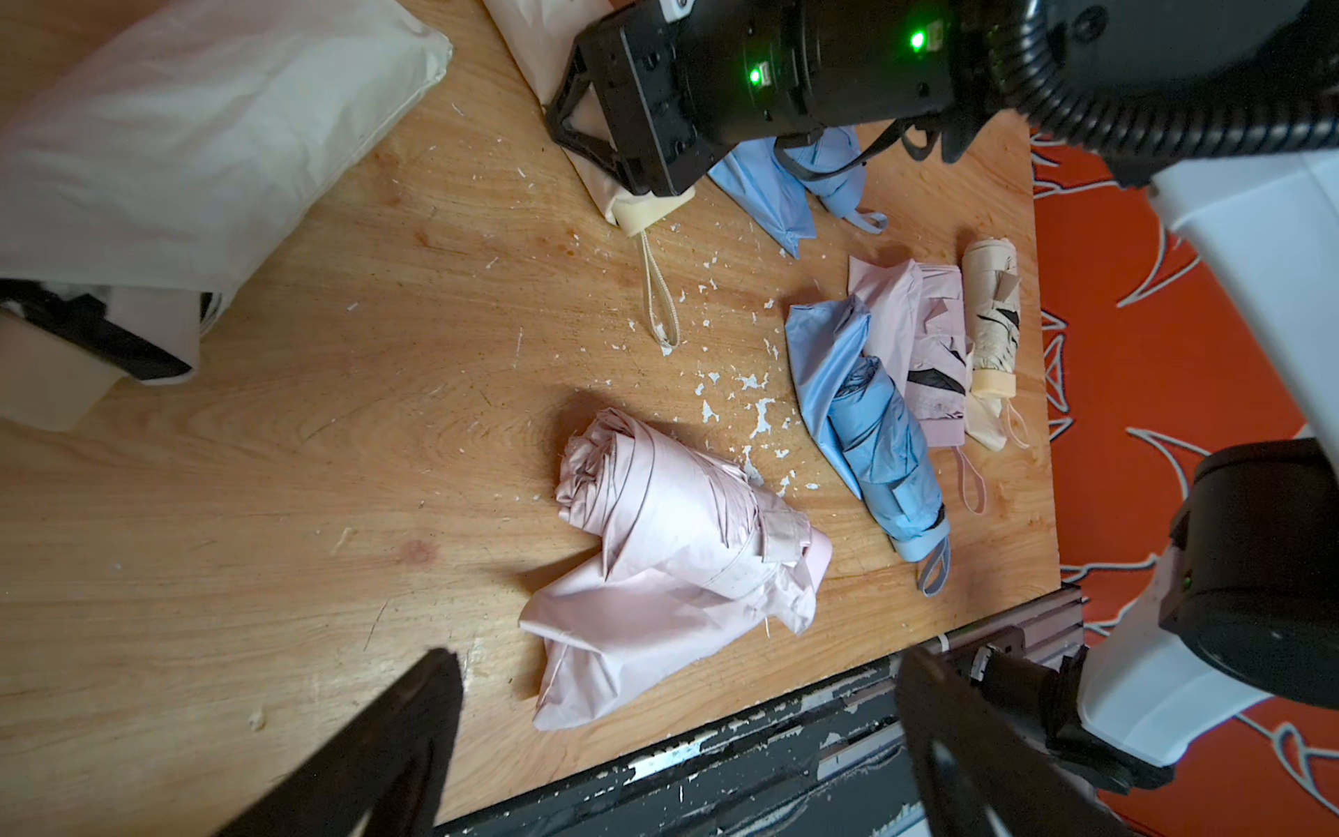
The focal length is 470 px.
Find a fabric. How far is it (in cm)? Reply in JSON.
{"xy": [862, 425], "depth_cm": 35.1}
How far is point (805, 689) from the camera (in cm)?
35.6
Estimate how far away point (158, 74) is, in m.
0.144
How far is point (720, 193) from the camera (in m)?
0.339
